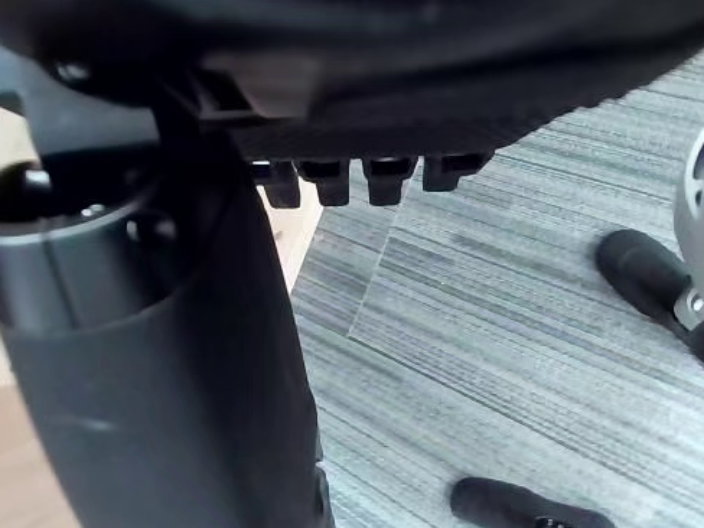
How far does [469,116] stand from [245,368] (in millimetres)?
48

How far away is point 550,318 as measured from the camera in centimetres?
57.9

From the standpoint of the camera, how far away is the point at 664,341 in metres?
0.535

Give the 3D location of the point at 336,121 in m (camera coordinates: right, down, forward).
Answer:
(-0.002, -0.021, 0.063)

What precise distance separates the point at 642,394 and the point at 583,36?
2.016 ft

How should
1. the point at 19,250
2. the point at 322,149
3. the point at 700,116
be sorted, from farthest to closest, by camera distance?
the point at 700,116 > the point at 322,149 > the point at 19,250

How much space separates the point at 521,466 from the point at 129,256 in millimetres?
640

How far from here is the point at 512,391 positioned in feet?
1.929

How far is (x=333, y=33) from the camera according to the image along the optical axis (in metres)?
0.043

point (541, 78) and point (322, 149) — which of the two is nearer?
point (541, 78)

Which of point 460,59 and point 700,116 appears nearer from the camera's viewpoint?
point 460,59

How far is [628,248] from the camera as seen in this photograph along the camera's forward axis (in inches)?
21.13

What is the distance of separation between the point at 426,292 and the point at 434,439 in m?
0.206

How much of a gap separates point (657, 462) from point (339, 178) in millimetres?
602

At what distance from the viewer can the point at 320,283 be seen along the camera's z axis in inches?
27.47

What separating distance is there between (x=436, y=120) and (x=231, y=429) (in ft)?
0.175

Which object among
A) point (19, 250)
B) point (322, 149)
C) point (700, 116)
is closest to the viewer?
point (19, 250)

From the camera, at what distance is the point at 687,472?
1.691 feet

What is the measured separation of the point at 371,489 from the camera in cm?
64.4

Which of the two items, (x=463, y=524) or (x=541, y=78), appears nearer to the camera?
(x=541, y=78)

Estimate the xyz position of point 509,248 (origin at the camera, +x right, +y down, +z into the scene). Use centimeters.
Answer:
(21.5, -2.1, 60.4)

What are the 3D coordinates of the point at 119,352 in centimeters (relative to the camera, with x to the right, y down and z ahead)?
(-2.8, 1.0, 5.1)

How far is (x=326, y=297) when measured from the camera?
693 millimetres
